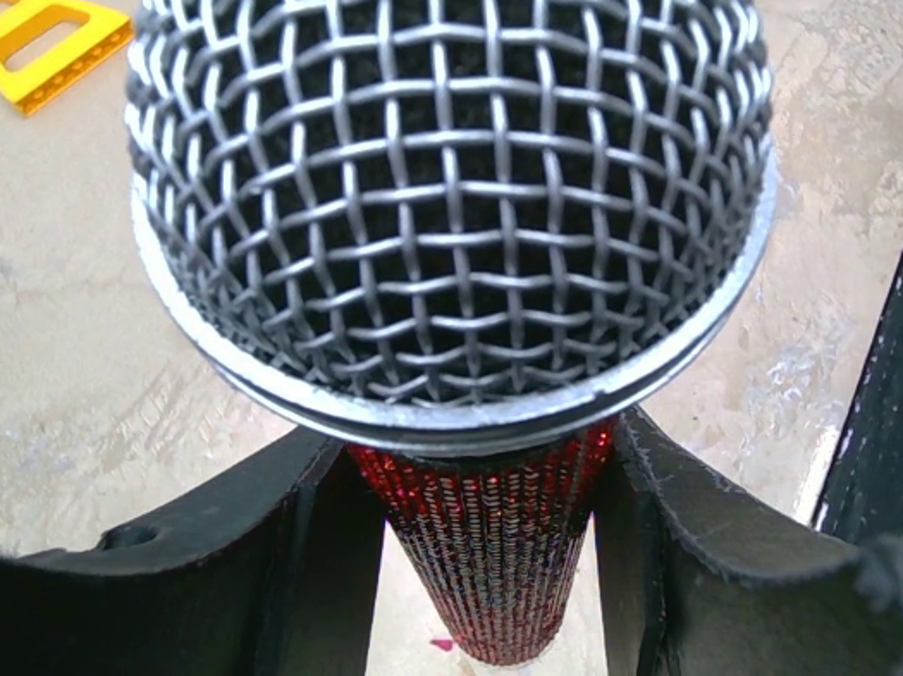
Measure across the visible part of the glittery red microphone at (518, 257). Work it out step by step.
Actual size: about 5.7 cm
Edges: (143, 257), (759, 257)
Apparent size = 759 - 143 = 616 px
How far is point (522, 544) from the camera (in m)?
0.109
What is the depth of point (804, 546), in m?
0.067
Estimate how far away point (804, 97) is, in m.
0.524
